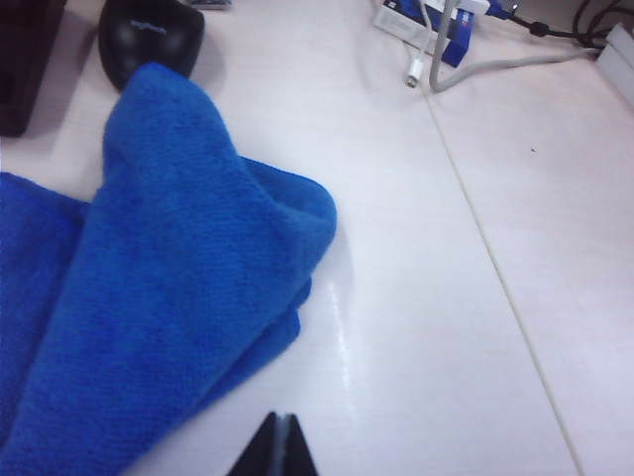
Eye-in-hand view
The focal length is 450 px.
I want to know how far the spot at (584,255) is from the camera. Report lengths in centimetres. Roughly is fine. about 33 centimetres
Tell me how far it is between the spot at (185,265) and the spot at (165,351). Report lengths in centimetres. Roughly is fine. about 3 centimetres
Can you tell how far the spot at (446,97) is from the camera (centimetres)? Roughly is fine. about 41 centimetres
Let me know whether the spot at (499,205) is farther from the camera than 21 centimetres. yes
